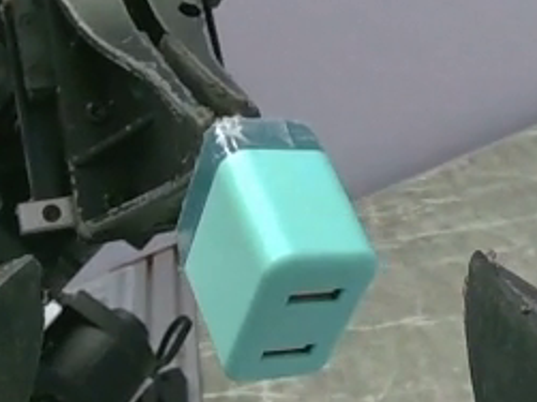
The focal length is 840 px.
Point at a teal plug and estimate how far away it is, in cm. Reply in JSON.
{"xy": [279, 264], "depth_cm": 15.9}
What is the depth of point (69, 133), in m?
0.265
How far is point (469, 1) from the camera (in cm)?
77.6
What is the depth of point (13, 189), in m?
0.378
